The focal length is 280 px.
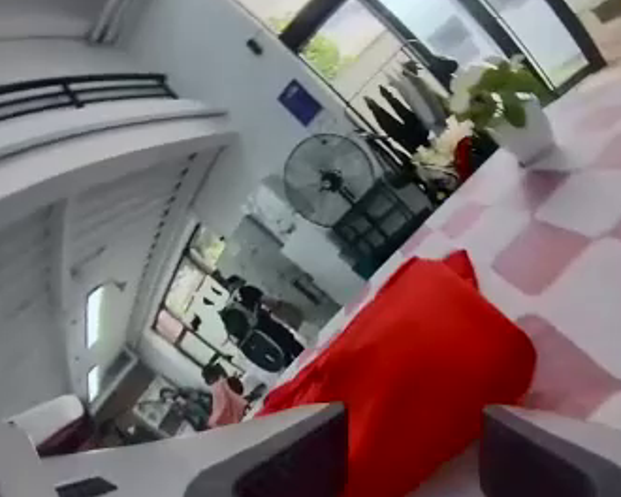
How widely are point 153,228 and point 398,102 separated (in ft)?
11.700

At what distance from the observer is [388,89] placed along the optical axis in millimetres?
2583

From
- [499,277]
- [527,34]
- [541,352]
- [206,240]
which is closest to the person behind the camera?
[541,352]

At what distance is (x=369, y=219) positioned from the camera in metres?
2.486

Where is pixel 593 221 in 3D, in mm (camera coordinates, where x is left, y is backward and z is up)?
(-196, -135, 24)

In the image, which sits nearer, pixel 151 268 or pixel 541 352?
pixel 541 352

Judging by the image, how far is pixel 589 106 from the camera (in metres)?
0.235

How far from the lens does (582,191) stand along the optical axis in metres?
0.163

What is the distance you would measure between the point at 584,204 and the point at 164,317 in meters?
6.207

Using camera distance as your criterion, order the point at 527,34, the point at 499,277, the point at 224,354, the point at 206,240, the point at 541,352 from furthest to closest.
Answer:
the point at 224,354 > the point at 206,240 > the point at 527,34 > the point at 499,277 > the point at 541,352

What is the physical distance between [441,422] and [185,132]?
316.9 cm

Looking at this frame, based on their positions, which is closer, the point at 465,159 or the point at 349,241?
the point at 465,159

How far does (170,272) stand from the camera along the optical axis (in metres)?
4.926

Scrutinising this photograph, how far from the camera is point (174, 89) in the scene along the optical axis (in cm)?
347.3

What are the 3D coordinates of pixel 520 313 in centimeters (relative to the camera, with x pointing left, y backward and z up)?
(-13.5, -14.8, -4.3)

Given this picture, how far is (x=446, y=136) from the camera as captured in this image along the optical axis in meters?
2.641

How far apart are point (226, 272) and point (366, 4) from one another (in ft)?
11.468

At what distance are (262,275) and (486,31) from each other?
3789 millimetres

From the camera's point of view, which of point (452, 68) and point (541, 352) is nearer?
point (541, 352)

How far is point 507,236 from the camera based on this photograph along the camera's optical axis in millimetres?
221

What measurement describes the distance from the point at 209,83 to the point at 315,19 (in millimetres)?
1402

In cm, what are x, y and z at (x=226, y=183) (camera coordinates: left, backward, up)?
(107.4, -373.4, 81.3)

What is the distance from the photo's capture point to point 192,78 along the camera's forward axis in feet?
10.939
